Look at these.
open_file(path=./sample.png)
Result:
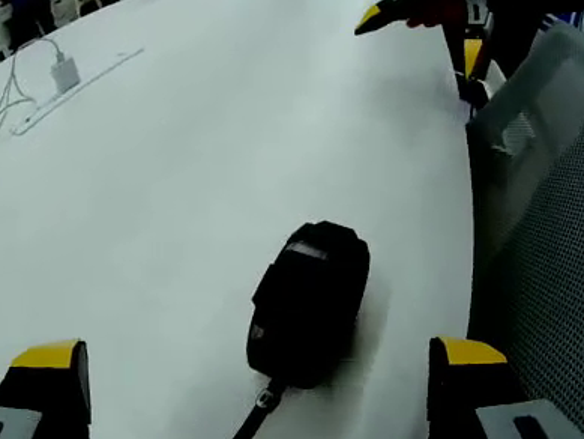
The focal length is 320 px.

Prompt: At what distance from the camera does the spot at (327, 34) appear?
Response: about 0.565m

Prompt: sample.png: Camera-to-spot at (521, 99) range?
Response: about 0.300m

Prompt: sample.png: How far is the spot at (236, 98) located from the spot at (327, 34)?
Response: about 0.320m

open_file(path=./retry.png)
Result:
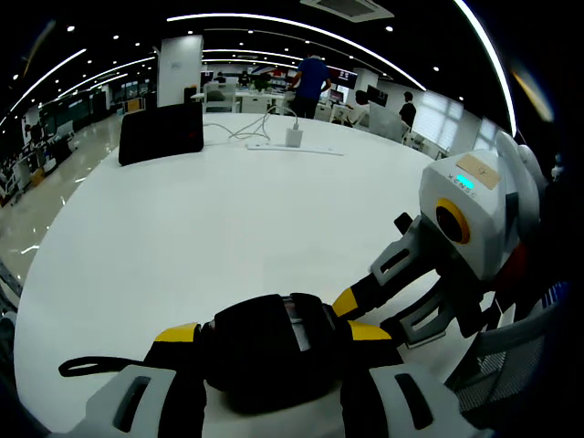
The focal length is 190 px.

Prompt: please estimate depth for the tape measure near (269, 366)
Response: about 0.068m

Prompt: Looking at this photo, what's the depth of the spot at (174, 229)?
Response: about 0.225m

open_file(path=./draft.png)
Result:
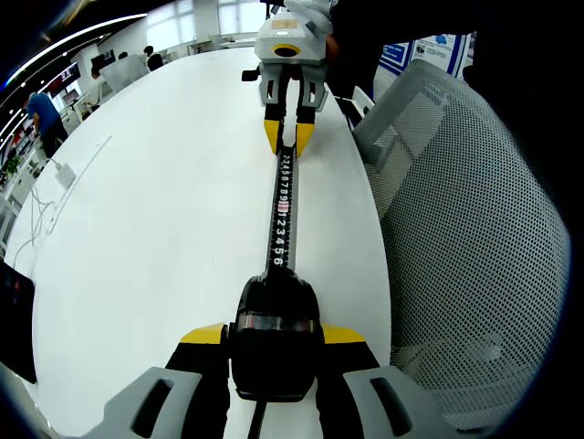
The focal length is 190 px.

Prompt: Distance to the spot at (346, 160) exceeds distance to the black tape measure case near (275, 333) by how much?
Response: about 0.188m

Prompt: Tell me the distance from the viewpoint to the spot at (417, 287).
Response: about 0.164m

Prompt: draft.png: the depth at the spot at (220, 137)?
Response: about 0.281m

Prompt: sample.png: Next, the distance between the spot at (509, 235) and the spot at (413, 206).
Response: about 0.099m

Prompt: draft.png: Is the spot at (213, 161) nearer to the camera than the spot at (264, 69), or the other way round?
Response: the spot at (264, 69)

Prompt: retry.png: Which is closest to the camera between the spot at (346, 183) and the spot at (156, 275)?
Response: the spot at (156, 275)

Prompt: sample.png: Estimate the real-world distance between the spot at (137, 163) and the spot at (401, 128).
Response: about 0.300m

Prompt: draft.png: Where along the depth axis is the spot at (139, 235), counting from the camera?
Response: about 0.186m

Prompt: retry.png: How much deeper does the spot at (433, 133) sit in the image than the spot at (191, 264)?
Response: about 3.486m

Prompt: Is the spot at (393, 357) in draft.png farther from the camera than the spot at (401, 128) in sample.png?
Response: no

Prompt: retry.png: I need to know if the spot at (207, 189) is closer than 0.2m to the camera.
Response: no

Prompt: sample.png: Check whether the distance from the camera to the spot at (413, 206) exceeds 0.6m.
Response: no

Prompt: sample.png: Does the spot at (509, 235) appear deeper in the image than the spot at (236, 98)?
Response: no

